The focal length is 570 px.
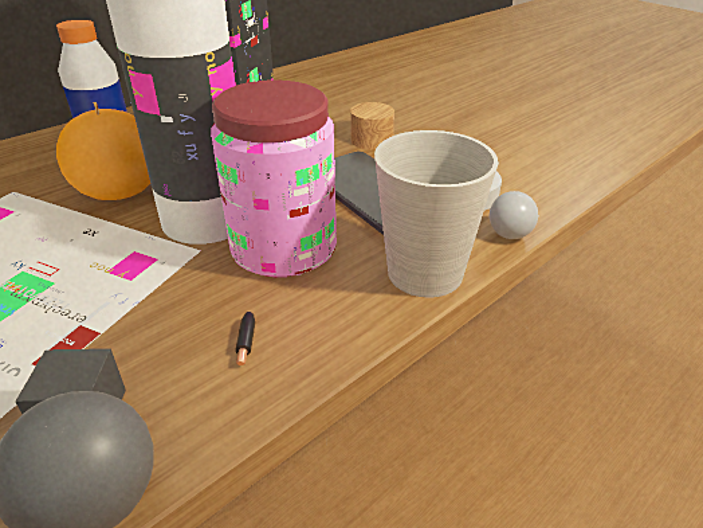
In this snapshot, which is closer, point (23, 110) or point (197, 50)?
point (197, 50)

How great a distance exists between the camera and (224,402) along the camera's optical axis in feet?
1.120

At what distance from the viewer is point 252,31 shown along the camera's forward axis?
55.4 cm

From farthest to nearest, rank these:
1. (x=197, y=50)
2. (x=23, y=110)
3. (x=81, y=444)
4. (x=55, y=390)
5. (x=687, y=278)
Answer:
(x=687, y=278), (x=23, y=110), (x=197, y=50), (x=55, y=390), (x=81, y=444)

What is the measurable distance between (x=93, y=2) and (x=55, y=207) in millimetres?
412

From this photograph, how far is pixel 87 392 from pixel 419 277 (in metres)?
0.219

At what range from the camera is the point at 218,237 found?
0.469m

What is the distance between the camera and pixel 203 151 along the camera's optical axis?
1.386 ft

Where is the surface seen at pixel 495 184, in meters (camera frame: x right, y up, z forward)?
(0.131, 0.072, 0.507)

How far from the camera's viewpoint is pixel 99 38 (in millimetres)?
805

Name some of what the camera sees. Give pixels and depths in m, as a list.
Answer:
- ball (513, 215): 0.446 m
- plug (244, 337): 0.370 m
- cup (431, 212): 0.359 m

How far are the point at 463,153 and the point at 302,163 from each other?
0.118 meters

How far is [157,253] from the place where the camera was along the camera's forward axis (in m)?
0.459

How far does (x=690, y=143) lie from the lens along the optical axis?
0.640m

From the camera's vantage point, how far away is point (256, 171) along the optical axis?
37.3 cm

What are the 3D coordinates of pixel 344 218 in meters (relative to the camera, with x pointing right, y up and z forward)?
(-0.006, 0.040, 0.499)

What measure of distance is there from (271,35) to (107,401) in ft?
2.788

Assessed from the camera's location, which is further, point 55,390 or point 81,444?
point 55,390
